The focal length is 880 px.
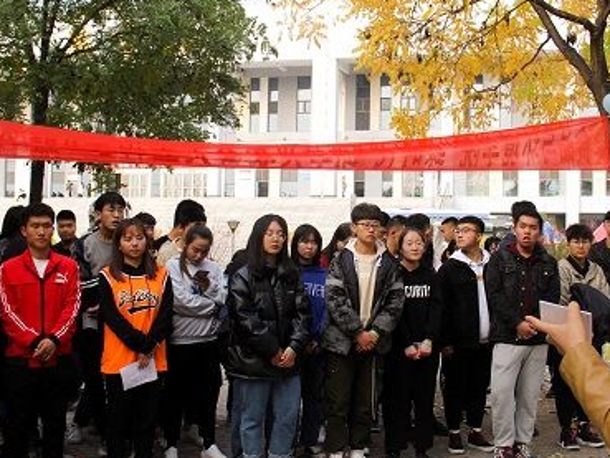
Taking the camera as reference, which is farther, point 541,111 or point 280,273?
point 541,111

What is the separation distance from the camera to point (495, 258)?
7.07 metres

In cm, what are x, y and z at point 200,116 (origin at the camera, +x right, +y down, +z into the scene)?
(-180, -195, 1523)

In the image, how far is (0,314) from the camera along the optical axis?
19.6 feet

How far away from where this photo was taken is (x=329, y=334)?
6600 mm

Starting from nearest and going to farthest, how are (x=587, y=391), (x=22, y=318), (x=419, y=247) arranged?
(x=587, y=391), (x=22, y=318), (x=419, y=247)

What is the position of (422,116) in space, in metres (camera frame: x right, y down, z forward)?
(1.50, -1.44, 11.19)

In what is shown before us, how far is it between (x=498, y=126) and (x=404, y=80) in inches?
1273

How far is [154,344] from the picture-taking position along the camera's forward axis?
620cm

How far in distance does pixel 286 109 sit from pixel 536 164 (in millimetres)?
52957

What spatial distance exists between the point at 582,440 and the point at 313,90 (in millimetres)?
48745

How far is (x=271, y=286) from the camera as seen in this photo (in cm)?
642

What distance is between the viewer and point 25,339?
5871mm

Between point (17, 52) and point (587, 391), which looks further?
point (17, 52)

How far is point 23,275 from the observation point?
597 centimetres

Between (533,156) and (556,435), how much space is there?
2.60 m

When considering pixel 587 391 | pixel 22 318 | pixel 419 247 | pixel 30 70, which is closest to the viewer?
pixel 587 391

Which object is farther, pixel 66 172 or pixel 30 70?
pixel 66 172

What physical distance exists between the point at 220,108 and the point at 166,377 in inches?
367

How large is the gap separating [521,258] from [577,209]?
44.4 meters

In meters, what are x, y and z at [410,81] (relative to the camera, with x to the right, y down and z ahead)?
(1.32, -1.83, 10.90)

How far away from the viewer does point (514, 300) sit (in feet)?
22.7

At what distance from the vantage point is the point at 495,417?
6970 mm
